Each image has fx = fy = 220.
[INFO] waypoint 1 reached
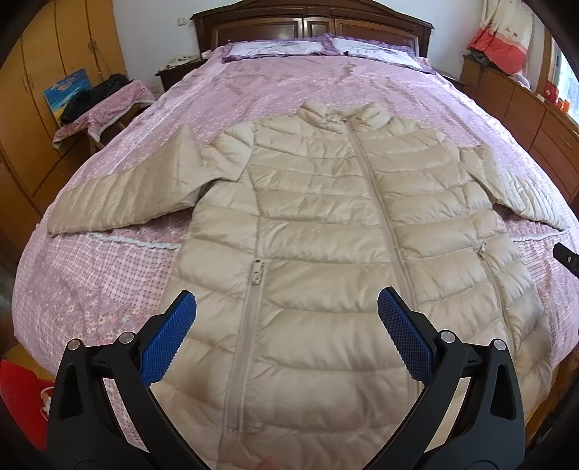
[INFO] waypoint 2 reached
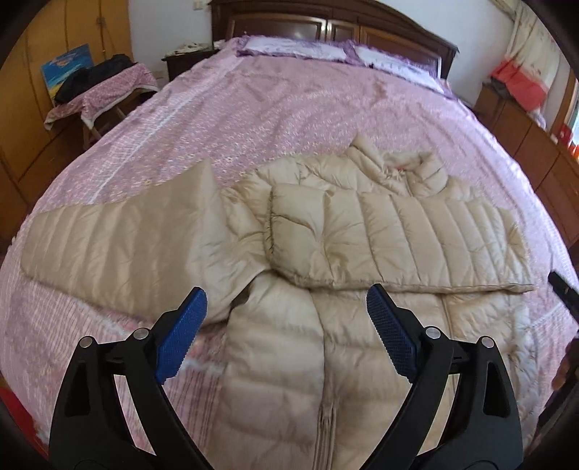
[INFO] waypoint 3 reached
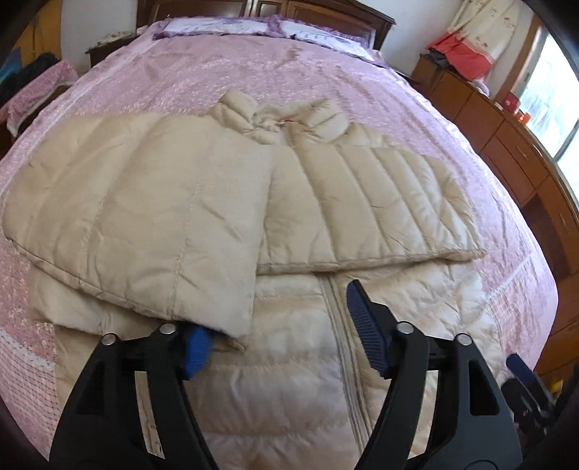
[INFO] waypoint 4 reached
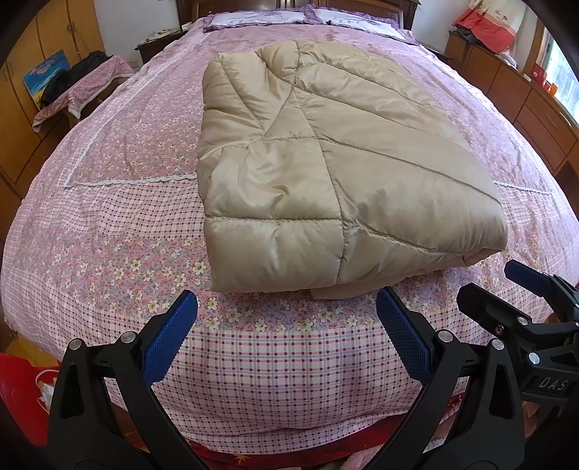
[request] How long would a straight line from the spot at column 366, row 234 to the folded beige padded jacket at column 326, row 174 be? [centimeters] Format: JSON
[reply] {"value_cm": 3.6}
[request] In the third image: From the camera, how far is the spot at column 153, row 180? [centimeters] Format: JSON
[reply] {"value_cm": 9.1}
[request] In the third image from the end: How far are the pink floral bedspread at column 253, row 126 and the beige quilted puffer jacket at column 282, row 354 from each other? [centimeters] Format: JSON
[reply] {"value_cm": 37.6}
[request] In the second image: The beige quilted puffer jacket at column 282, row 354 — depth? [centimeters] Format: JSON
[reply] {"value_cm": 14.4}
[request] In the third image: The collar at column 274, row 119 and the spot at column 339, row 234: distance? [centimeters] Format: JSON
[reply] {"value_cm": 17.1}
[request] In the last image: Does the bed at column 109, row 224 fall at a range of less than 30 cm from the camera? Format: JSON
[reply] {"value": true}
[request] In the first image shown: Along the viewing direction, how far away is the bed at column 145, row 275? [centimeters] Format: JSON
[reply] {"value_cm": 20.3}
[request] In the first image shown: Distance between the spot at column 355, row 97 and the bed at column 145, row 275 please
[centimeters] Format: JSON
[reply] {"value_cm": 60.9}
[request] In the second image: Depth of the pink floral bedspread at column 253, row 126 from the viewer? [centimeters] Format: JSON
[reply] {"value_cm": 38.0}
